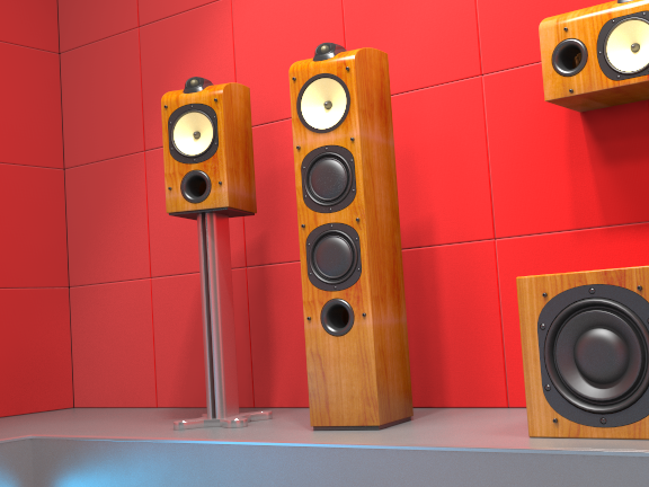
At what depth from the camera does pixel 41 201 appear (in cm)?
412

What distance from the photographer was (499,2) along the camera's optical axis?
9.81 ft

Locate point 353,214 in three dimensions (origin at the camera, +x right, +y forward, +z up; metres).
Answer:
(0.08, 2.64, 0.08)

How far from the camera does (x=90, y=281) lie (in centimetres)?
411

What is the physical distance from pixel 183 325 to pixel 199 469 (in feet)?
4.00

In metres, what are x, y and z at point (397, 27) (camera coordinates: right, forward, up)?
(0.23, 3.21, 0.70)

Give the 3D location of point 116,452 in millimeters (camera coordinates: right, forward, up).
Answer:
(-582, 2809, -585)

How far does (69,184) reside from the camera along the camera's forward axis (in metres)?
4.21

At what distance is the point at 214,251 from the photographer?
3.01m

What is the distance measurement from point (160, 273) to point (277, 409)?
79 cm

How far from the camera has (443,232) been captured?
10.1ft

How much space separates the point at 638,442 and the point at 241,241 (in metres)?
1.87

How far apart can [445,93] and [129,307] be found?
1.61 m

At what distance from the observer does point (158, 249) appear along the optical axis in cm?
387

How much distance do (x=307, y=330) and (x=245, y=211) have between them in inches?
21.7

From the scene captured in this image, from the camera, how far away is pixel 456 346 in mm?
3053

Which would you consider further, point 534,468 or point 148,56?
point 148,56

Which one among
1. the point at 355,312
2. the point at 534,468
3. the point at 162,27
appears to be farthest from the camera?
the point at 162,27

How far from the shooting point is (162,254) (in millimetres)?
3854

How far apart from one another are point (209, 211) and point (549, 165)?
1006 mm

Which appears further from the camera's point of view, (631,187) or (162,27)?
(162,27)

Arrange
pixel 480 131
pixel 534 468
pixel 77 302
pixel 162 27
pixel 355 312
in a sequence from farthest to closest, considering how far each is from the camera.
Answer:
pixel 77 302 > pixel 162 27 > pixel 480 131 > pixel 355 312 > pixel 534 468

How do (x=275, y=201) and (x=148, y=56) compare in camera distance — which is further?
(x=148, y=56)
